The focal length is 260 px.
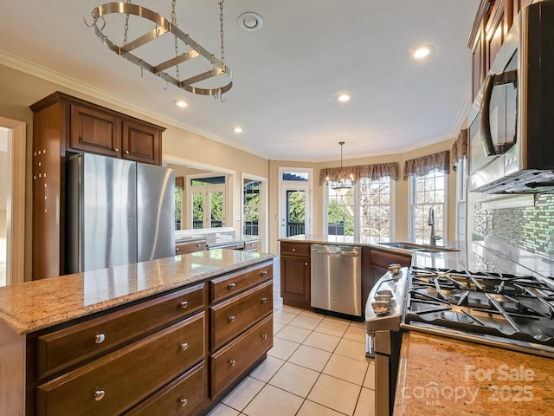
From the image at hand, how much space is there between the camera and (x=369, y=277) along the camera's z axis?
2854 mm

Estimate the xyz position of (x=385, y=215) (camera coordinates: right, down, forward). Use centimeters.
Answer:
(252, 17, 606)

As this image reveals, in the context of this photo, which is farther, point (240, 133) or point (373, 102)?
point (240, 133)

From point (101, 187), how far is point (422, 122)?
4.40 meters

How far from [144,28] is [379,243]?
2926mm

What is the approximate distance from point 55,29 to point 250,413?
307 centimetres

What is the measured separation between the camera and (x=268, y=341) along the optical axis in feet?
7.04

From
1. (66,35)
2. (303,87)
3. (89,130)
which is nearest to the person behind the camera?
(66,35)

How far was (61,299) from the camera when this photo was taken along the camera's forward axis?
1048mm

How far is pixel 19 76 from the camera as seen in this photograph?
242 centimetres

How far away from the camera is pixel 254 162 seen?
593 cm

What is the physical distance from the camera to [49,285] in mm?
1248

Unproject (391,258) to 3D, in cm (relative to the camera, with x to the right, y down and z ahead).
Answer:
(114, 50, 259)

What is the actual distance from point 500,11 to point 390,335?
4.88ft

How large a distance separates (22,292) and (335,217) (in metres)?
6.13

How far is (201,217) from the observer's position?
638cm

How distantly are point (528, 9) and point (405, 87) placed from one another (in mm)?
2604

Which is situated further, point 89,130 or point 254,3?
point 89,130

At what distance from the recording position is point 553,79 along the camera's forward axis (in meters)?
0.59

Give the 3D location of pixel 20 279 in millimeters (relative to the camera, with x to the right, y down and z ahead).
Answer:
(-2395, 666, 2436)

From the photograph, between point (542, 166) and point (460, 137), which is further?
point (460, 137)

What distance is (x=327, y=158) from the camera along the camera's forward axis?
6.59 meters

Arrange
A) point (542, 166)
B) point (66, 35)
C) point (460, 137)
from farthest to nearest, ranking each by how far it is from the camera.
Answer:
point (460, 137) > point (66, 35) > point (542, 166)
